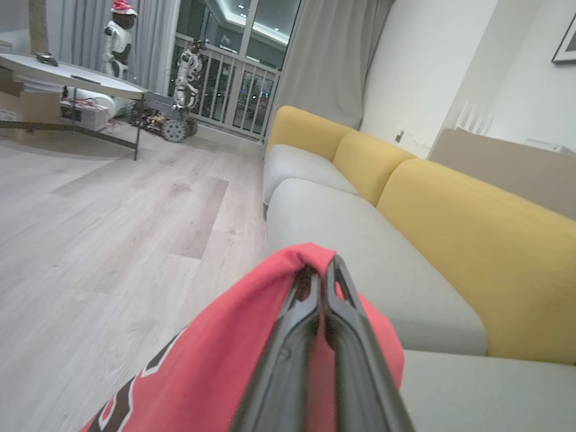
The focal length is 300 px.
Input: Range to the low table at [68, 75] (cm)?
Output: 174.8
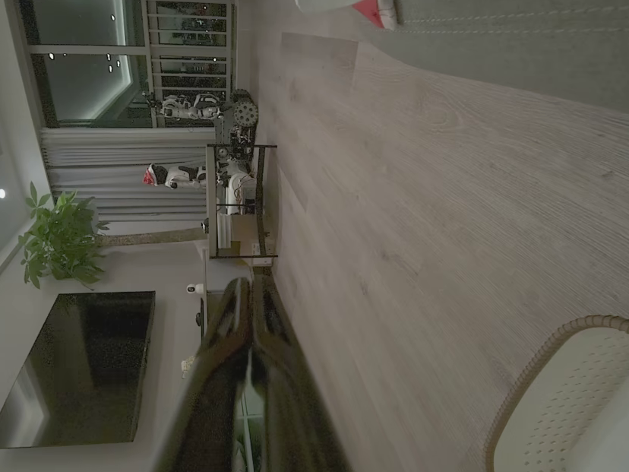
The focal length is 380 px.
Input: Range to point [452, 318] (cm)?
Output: 83.5
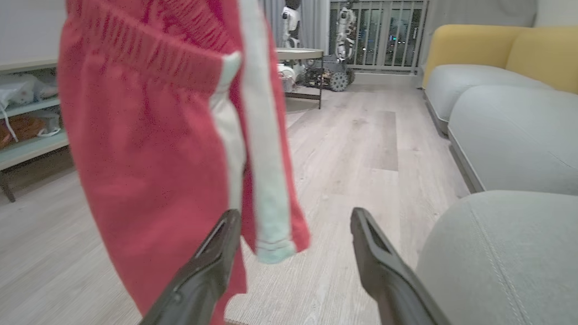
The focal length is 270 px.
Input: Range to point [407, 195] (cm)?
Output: 111.7
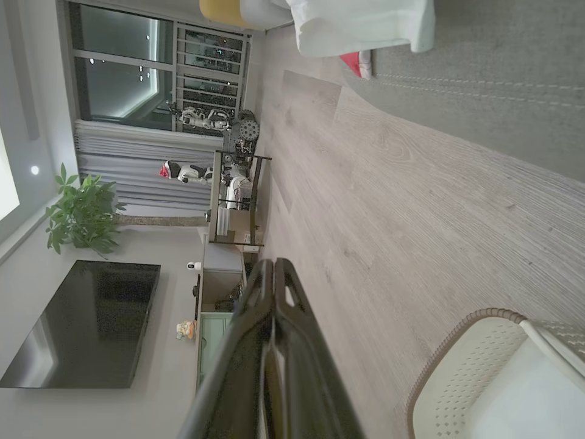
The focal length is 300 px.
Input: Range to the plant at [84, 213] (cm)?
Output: 325.6
